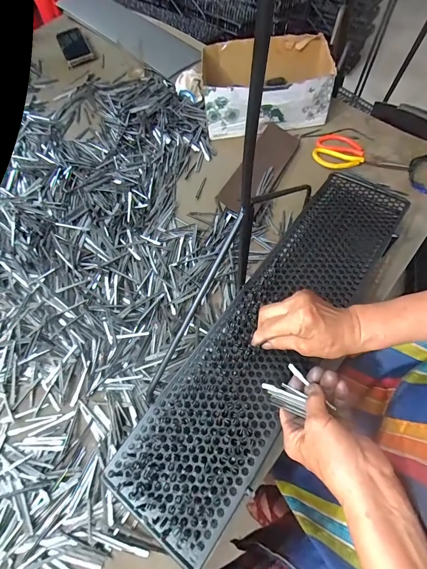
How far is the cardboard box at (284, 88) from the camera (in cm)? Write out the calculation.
Opposite edges: (201, 78), (335, 78)
Actual size across the view ≈ 31.6 cm
Apparent size = 335 − 201 = 134 px
Focal length ≈ 300 px
Distance from the camera = focal length × actual size / apparent size = 300 × 31.6 / 134 = 70.7 cm
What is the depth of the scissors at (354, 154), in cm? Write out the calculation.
Opposite edges: (316, 163), (408, 165)
Actual size across the view ≈ 20.3 cm
Apparent size = √((408 − 316)² + (165 − 163)²) = 92 px
Distance from the camera = focal length × actual size / apparent size = 300 × 20.3 / 92 = 66.2 cm
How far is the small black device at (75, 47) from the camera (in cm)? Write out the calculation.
Opposite edges: (67, 29), (83, 64)
Actual size across the view ≈ 11.2 cm
Apparent size = √((83 − 67)² + (64 − 29)²) = 38 px
Distance from the camera = focal length × actual size / apparent size = 300 × 11.2 / 38 = 88.4 cm
